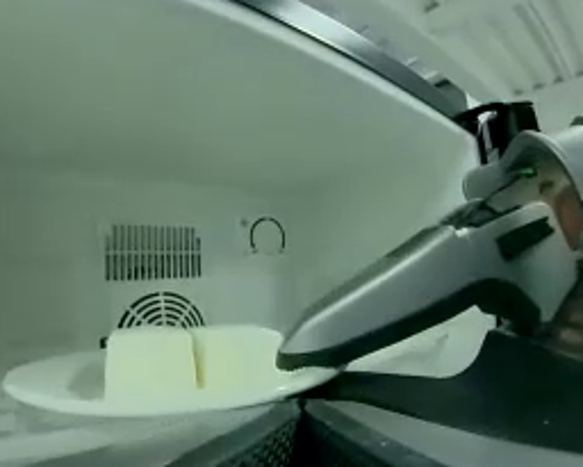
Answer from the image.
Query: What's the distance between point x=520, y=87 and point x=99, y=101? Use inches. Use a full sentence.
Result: The distance separating point x=520, y=87 and point x=99, y=101 is roughly 170.8 in.
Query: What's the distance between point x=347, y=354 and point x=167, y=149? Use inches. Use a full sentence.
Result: The distance separating point x=347, y=354 and point x=167, y=149 is roughly 7.7 in.
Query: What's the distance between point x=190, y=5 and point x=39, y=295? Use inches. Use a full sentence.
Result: The distance separating point x=190, y=5 and point x=39, y=295 is roughly 9.7 in.
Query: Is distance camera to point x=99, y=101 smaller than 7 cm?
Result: No.
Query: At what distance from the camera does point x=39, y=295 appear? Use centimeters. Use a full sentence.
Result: Point x=39, y=295 appears at a camera distance of 24.0 cm.
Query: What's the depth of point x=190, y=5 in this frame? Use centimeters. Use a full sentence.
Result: The distance between the lens and point x=190, y=5 is 11.6 cm.
